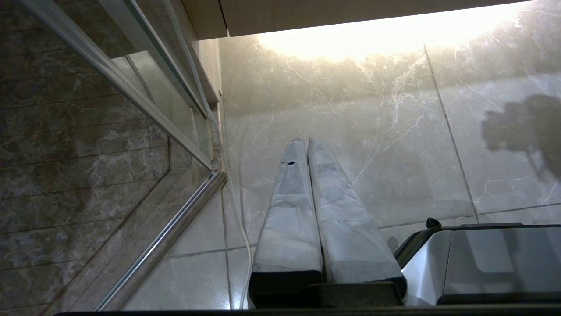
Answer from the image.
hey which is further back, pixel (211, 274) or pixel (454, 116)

Pixel (454, 116).

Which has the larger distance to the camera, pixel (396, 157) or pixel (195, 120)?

Pixel (396, 157).

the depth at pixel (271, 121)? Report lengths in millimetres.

Around 700 mm.

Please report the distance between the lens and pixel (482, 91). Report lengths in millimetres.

Around 713 mm.

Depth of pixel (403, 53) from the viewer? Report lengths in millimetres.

Around 748 mm.

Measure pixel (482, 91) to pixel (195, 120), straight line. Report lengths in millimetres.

Around 709 mm.

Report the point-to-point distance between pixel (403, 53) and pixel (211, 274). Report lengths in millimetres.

Around 720 mm.

